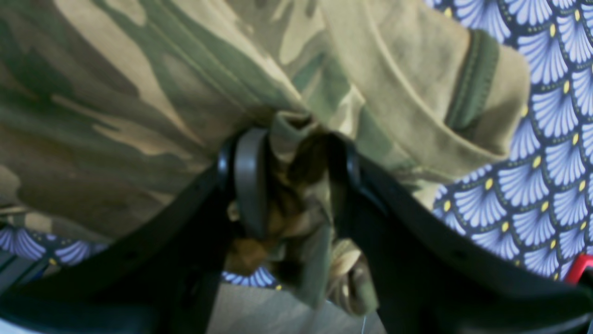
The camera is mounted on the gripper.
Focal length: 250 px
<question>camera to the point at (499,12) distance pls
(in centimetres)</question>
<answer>about 12.3 cm</answer>
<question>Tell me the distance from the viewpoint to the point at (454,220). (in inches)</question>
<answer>about 6.2 in</answer>
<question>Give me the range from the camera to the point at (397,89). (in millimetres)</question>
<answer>about 101 mm</answer>
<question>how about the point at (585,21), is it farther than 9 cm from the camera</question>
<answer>yes</answer>
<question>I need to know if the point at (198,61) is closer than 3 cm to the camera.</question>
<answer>no</answer>
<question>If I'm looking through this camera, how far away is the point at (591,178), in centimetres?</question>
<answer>about 16.2 cm</answer>
